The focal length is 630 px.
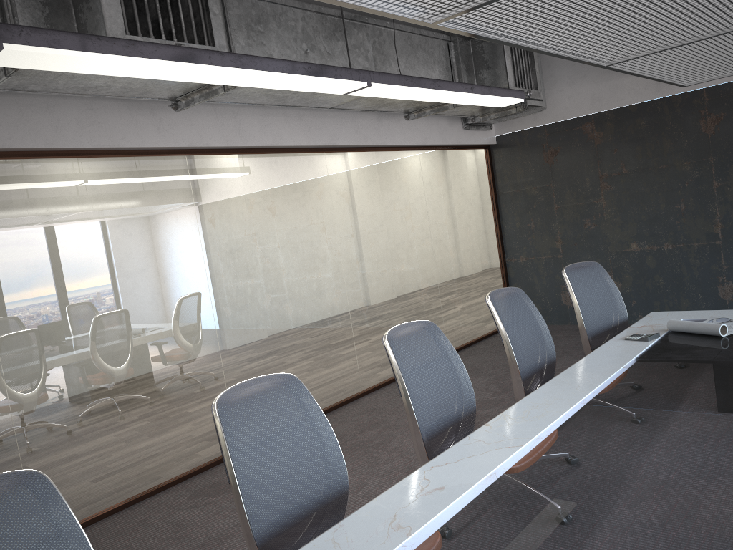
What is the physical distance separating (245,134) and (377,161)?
72.2 inches

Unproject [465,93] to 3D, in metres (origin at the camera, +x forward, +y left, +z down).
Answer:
(4.48, -0.70, -1.28)

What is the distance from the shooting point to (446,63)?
5.80m

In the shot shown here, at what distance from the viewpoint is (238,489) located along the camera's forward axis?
81.3 inches

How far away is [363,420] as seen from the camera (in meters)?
5.48

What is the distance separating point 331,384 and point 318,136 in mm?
2304

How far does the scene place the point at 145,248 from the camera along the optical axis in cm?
459

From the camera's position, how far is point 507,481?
2122 mm

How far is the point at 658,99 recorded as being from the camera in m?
7.02

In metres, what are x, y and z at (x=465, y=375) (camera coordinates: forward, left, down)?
(3.11, -0.49, 0.49)

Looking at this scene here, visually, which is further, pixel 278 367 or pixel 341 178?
pixel 341 178

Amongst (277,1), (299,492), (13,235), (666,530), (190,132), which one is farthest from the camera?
(190,132)

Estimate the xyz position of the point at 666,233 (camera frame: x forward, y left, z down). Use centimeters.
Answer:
(719, -339, -47)

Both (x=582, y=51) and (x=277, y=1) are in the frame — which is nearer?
(x=582, y=51)

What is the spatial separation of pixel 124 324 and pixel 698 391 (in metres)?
3.56

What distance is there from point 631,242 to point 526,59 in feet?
8.52

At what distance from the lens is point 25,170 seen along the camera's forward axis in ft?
13.1

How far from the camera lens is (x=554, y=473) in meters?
2.13

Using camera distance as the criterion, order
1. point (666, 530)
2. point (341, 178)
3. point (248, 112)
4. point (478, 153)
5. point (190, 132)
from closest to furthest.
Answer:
point (666, 530), point (190, 132), point (248, 112), point (341, 178), point (478, 153)

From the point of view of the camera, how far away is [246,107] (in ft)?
17.1

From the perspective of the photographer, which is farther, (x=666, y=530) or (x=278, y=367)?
(x=278, y=367)

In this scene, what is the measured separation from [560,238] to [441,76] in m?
3.17

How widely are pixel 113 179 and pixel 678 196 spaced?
5.85 m
